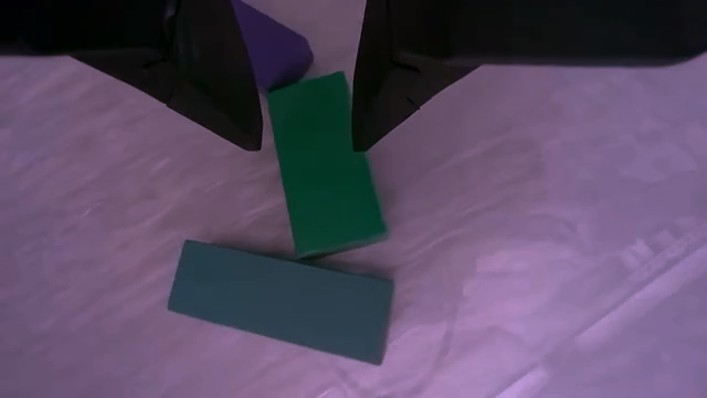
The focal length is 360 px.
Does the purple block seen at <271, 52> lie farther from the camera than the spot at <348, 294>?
yep

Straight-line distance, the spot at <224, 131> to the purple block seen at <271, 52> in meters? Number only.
0.064

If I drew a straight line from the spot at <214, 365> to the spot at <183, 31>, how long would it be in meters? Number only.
0.117

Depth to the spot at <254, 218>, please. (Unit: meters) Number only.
0.143

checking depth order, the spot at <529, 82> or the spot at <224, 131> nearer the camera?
spot at <224, 131>

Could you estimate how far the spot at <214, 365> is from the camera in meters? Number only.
0.132

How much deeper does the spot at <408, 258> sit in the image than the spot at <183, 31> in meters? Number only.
0.068

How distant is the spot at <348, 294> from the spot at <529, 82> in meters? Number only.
0.104

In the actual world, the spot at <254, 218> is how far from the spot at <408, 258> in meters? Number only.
0.062

